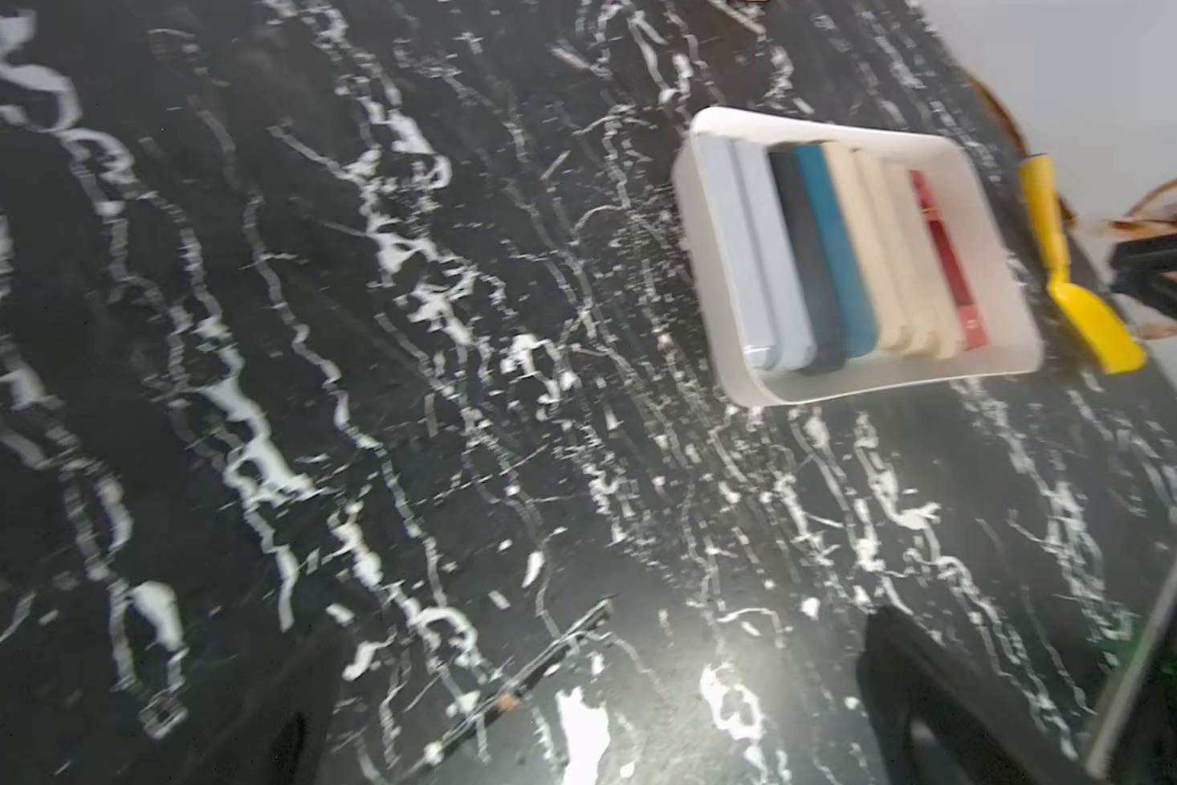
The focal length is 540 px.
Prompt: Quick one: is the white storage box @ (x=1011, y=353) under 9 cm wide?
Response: no

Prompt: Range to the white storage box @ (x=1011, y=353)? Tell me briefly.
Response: Depth: 40.0 cm.

